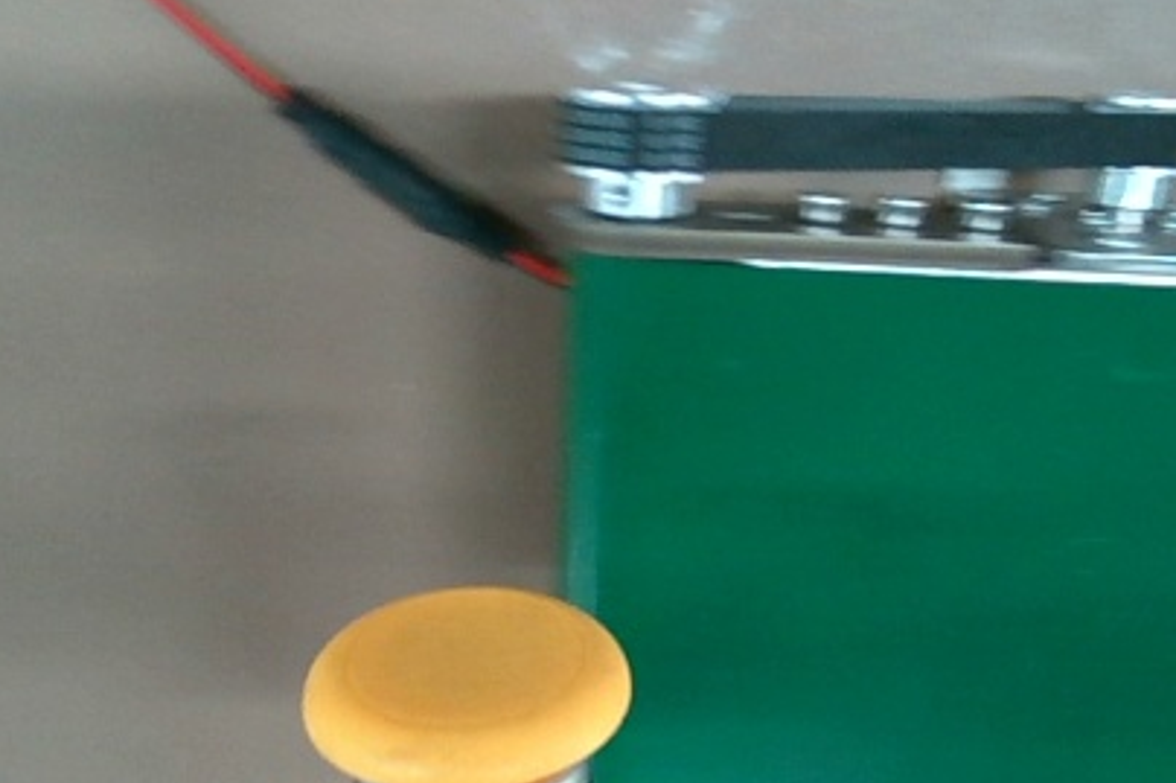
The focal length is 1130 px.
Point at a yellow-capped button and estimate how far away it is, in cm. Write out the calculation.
Location: (467, 688)
Edges: (307, 732), (630, 667)
Size in the image = sqrt((630 - 307)^2 + (732 - 667)^2) = 329 px
Real size ≈ 3.8 cm
Depth = focal length * real size / size in the image = 1130 * 3.8 / 329 = 13.1 cm
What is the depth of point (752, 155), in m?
0.191
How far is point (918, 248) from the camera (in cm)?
19.4
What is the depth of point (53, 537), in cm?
29.6
